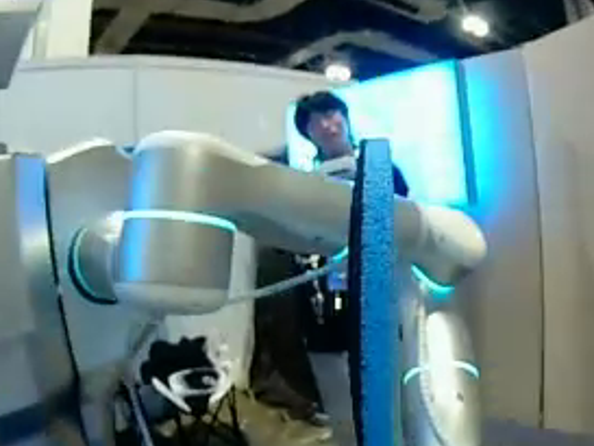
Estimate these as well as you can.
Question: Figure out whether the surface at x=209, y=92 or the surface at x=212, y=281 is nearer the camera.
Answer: the surface at x=212, y=281

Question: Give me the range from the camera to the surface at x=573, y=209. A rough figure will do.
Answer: 155 cm

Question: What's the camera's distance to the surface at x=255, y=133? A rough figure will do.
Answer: 357 cm

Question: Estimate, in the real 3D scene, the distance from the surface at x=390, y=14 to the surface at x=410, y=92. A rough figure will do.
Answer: 338 cm

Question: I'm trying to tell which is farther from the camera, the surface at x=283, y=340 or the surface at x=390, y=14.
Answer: the surface at x=390, y=14

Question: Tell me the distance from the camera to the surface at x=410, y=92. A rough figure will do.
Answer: 200 cm

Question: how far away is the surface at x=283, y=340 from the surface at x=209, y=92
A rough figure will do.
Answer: 190 cm

